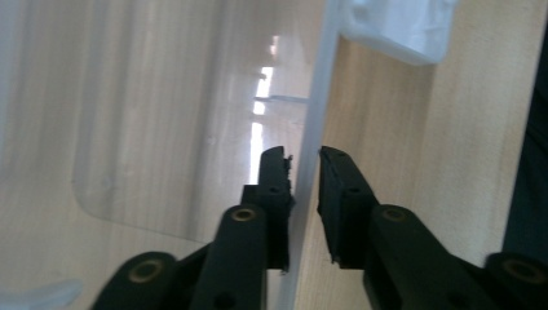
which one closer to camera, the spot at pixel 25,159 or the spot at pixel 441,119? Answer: the spot at pixel 441,119
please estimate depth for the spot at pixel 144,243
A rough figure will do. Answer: 206 millimeters
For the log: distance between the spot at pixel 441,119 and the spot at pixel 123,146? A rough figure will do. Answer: 215 millimeters
